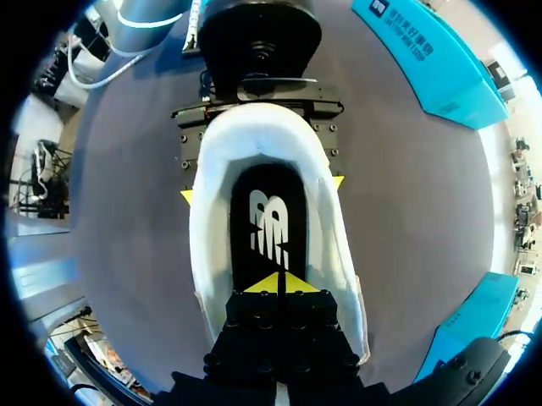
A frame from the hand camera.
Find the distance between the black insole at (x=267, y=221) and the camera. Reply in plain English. The black insole at (x=267, y=221) has a depth from the camera of 5.1 inches.
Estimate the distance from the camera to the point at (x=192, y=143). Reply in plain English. The point at (x=192, y=143) appears at a camera distance of 4.4 inches.
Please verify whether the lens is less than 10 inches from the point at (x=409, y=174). yes
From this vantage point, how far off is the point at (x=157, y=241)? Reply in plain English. Along the camera's viewing axis, the point at (x=157, y=241) is 6.2 inches out.
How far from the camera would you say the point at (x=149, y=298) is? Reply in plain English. The depth of the point at (x=149, y=298) is 6.0 inches.
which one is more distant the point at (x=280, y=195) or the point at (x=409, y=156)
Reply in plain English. Of the point at (x=280, y=195) and the point at (x=409, y=156), the one sitting further away is the point at (x=409, y=156).
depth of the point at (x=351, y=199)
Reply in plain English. Measured from the camera, the point at (x=351, y=199) is 7.0 inches away.
